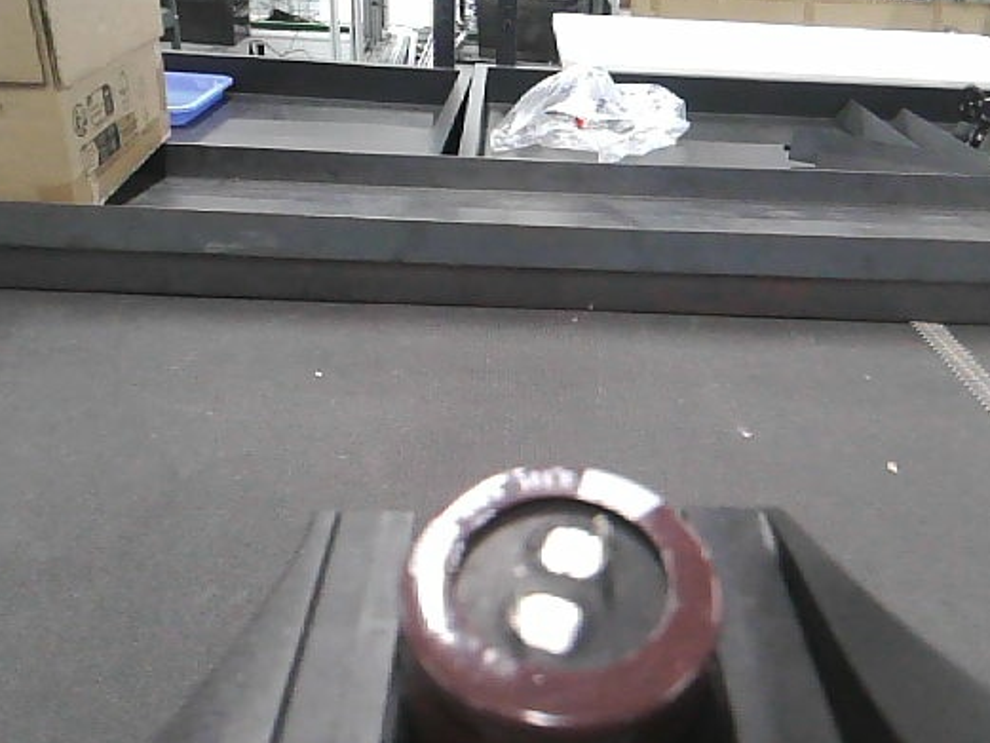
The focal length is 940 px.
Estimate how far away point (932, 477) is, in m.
0.634
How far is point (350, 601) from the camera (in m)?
0.094
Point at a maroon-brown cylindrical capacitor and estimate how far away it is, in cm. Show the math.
Position in the image: (561, 605)
Edge pixels: (405, 638), (715, 638)
Size in pixels = 715 - 405 = 310 px
Actual size ≈ 2.7 cm
Depth = focal length × actual size / size in pixels = 940 × 2.7 / 310 = 8.2 cm
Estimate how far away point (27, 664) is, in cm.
45.2
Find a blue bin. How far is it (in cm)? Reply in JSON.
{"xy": [194, 95], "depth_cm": 158.8}
